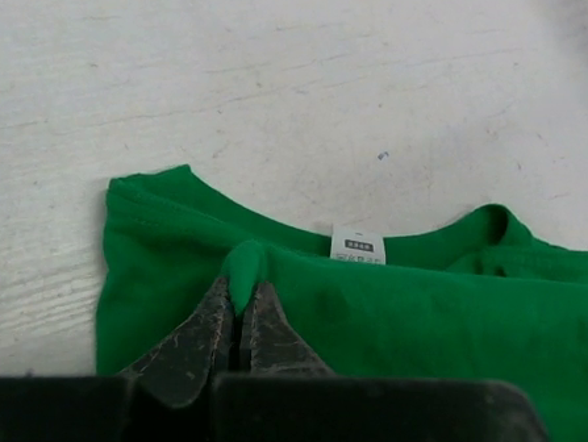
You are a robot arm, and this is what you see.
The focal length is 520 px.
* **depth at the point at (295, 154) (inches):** 9
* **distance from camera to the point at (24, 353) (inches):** 7
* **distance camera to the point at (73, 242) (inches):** 7
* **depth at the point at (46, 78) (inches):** 8
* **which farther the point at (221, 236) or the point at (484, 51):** point at (484, 51)
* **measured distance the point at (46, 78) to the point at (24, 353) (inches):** 4
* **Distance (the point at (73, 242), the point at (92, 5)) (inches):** 4
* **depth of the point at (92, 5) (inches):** 8
